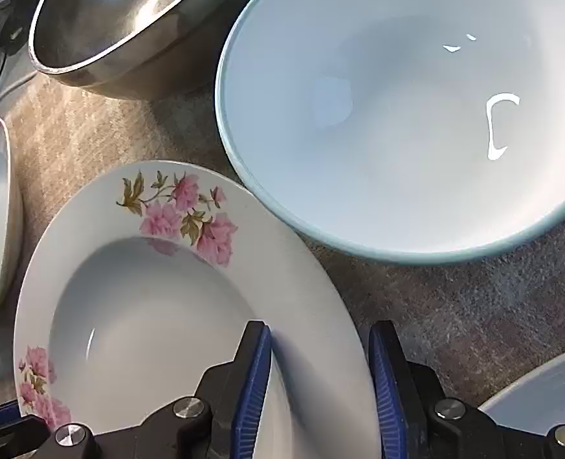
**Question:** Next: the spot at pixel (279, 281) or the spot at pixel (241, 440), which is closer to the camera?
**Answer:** The spot at pixel (241, 440), I think.

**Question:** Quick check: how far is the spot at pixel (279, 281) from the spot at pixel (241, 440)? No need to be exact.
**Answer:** It comes to 0.06 meters.

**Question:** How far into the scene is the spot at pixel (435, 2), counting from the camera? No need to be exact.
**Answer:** The depth is 0.11 meters.

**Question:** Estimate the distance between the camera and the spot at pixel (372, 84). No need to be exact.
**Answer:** Somewhere near 0.13 meters.

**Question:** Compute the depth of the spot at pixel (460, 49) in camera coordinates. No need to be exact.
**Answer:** Maybe 0.11 meters.

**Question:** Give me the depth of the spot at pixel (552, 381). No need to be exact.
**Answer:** I'd say 0.09 meters.

